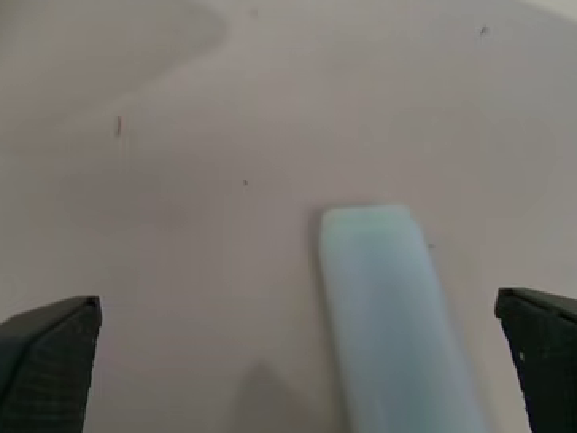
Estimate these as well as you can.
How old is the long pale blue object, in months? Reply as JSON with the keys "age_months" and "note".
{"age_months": null, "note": "The photo can't show how old the object is."}
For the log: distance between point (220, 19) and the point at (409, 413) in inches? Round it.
around 6in
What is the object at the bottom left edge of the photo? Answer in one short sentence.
It is one of the gripper's fingers.
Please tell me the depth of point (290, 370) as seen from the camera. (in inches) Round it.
around 5in
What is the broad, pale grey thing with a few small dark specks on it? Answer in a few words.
A flat surface, perhaps a tabletop
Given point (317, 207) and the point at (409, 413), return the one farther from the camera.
point (317, 207)
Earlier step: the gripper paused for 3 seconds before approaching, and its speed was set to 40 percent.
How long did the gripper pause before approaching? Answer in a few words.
3 seconds
